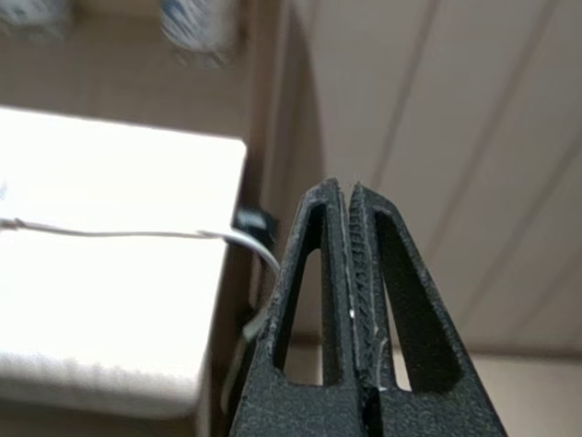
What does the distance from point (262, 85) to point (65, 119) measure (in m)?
0.170

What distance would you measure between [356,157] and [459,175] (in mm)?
138

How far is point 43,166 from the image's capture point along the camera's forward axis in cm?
43.4

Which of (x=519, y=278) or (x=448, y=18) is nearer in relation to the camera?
(x=448, y=18)

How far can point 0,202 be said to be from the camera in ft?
1.298

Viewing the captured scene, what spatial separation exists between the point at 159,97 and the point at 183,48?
0.051 meters

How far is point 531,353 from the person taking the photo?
1.127 meters

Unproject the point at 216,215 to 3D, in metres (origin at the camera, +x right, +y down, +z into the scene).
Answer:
(-0.051, -0.002, 0.414)

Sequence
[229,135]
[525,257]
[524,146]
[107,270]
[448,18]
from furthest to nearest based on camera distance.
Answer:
[525,257] > [524,146] > [448,18] > [229,135] > [107,270]

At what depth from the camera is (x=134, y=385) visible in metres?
0.337

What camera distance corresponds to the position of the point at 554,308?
99.7cm

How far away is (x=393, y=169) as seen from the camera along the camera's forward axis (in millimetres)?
766

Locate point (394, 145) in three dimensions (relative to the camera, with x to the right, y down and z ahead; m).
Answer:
(0.127, -0.090, 0.734)

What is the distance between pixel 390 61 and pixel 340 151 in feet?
0.470

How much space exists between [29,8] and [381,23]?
1.077 ft

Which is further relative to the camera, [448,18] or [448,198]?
[448,198]

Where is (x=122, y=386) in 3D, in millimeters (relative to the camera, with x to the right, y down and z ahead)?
(-95, 95, 338)

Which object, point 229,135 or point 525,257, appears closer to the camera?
point 229,135

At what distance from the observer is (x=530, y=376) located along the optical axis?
114.9 centimetres

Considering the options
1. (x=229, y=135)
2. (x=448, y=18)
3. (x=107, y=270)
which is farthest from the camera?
(x=448, y=18)

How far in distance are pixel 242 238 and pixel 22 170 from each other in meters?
0.169

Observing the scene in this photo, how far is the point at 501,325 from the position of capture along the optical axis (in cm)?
105.5

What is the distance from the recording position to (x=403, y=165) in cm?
76.0
